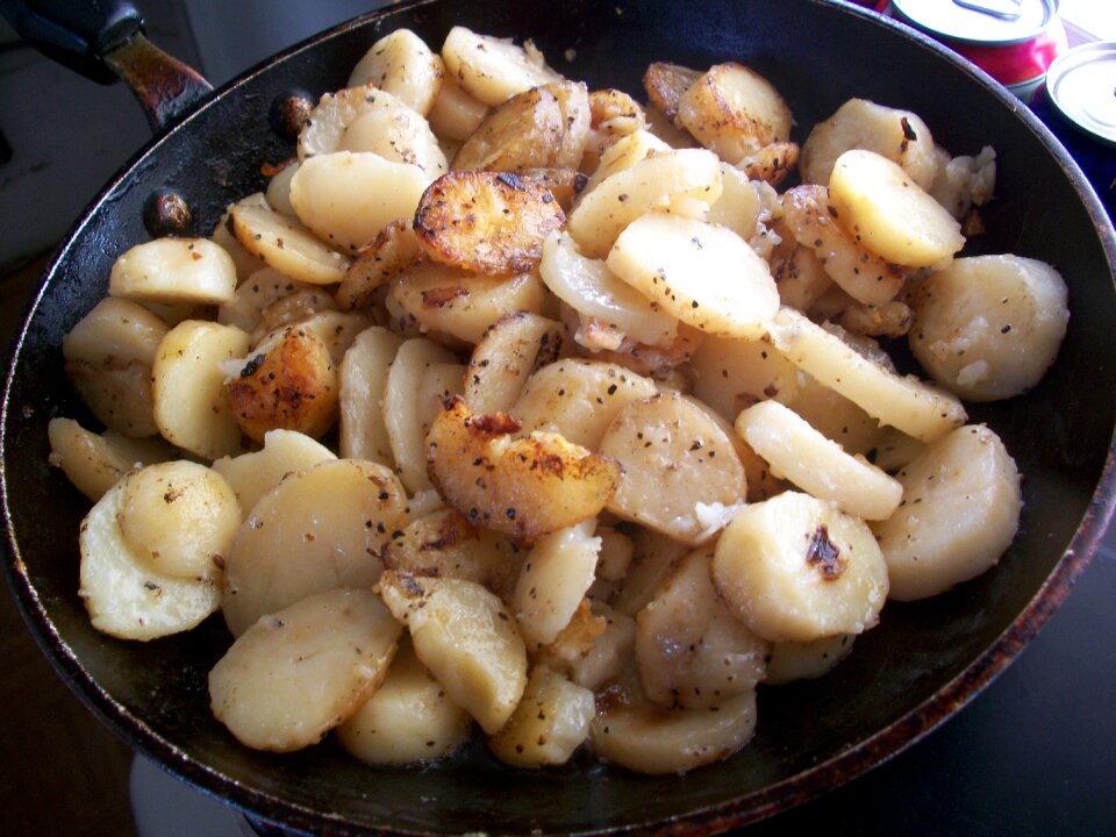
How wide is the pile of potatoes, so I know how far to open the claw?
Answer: 272 millimetres
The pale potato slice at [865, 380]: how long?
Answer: 55 millimetres
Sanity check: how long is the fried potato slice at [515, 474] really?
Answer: 46 millimetres
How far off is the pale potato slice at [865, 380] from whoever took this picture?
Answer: 392 millimetres
